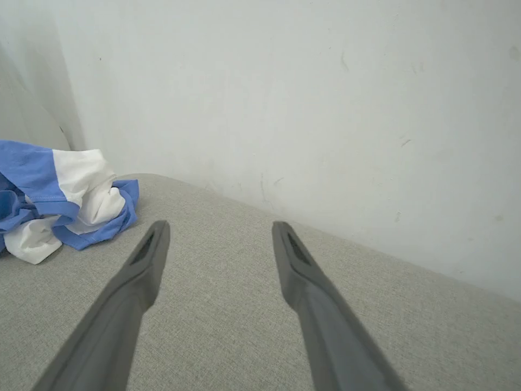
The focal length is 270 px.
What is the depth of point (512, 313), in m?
0.279
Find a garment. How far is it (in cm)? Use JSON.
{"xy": [49, 196], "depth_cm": 32.8}
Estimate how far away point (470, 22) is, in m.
0.307
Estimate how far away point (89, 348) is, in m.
0.060
